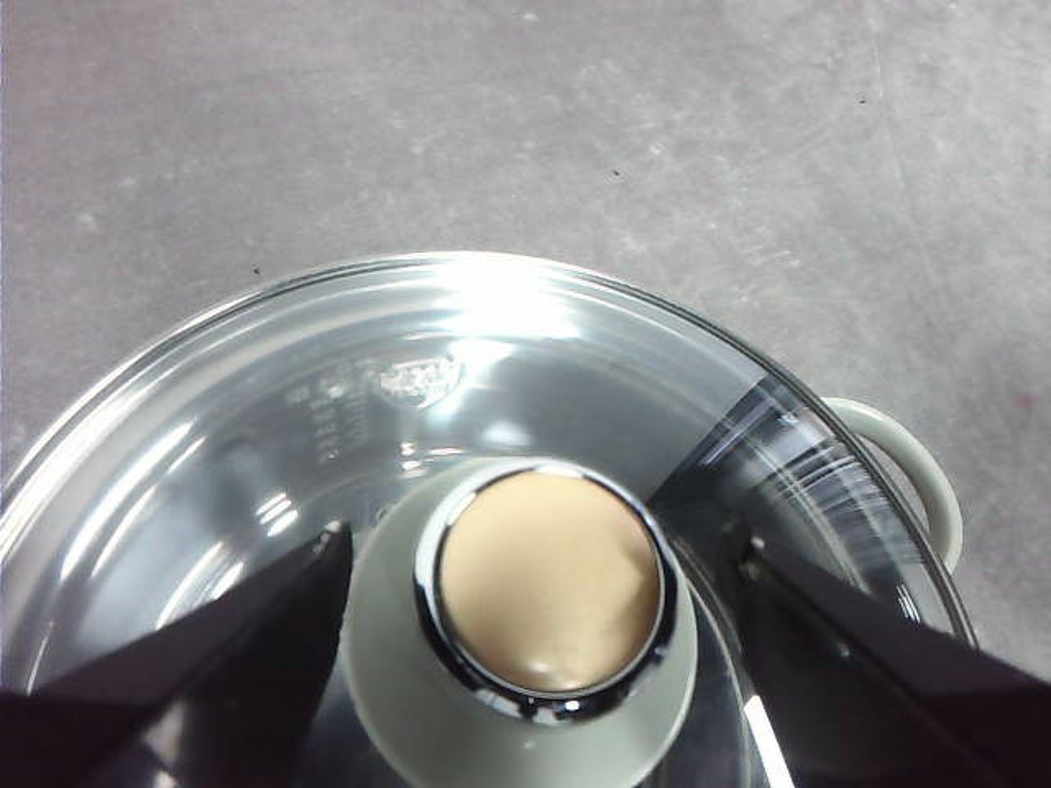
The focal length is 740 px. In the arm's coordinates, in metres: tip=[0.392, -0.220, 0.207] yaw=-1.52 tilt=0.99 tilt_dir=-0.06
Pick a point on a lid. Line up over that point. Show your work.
Lid: at (286, 414)
Going straight down, the gripper lands at: (537, 545)
Error right in the picture ≈ -0.062 m
Error up in the picture ≈ 0.065 m
Picture right, in the arm's axes = (cos(yaw), sin(yaw)) = (cos(-1.52), sin(-1.52)) = (0.051, -0.999)
Picture up, in the arm's axes = (-sin(yaw), cos(yaw)) = (0.999, 0.051)
Move = error right × picture right + error up × picture up = -0.062 × (0.051, -0.999) + 0.065 × (0.999, 0.051) = (0.062, 0.065) m
Goal = tip + move = (0.392, -0.220) + (0.062, 0.065) = (0.454, -0.155) m
Distance to move = √(0.062² + 0.065²) = 0.090 m
Lined up before moving (within 0.02 m)? 0.090 ≥ 0.02, so no
